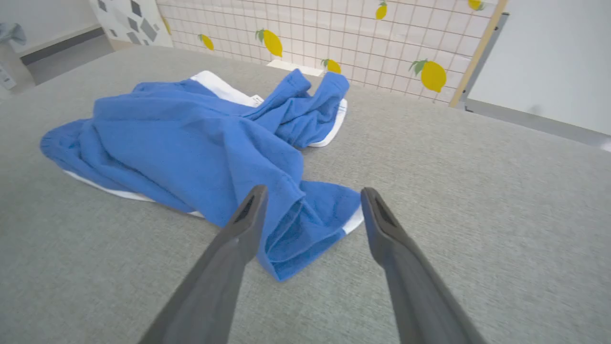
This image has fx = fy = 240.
How far away does the spot at pixel (540, 240) sit from the point where this was shot? Tell me briefly.
The spot at pixel (540, 240) sits 18.1 cm from the camera.

Where along the depth axis is the spot at pixel (248, 306), counting from the camera? Answer in a sentence.
As far as I can tell, the spot at pixel (248, 306) is 15.2 cm from the camera.

I need to know: is the spot at pixel (197, 31) nearer the camera than the spot at pixel (401, 131) is?
no

What's the 3D distance the spot at pixel (67, 303) to the spot at pixel (248, 306)? Answer in a sentence.
The estimated distance from the spot at pixel (248, 306) to the spot at pixel (67, 303) is 13.0 cm.

